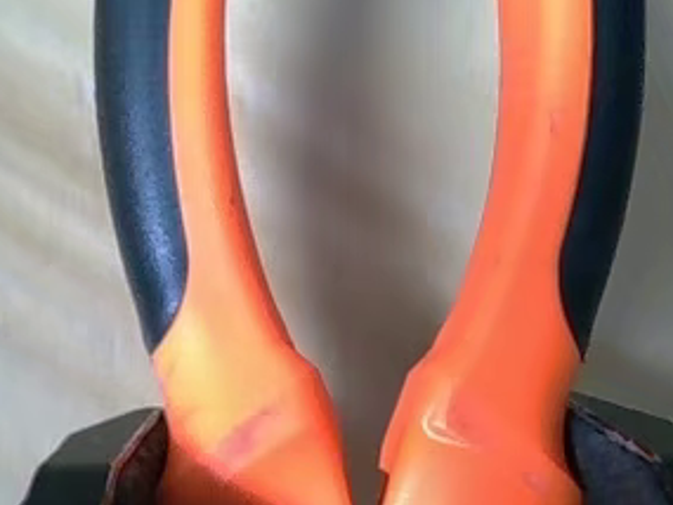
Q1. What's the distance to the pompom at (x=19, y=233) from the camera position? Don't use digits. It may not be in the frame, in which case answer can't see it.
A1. can't see it

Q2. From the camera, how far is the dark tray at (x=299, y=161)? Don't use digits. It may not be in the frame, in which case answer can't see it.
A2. can't see it

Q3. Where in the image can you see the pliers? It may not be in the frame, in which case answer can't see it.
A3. (x=532, y=166)

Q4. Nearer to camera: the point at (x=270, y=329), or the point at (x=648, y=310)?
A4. The point at (x=270, y=329).

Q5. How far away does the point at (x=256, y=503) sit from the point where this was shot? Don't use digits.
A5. Eighty-three millimetres.

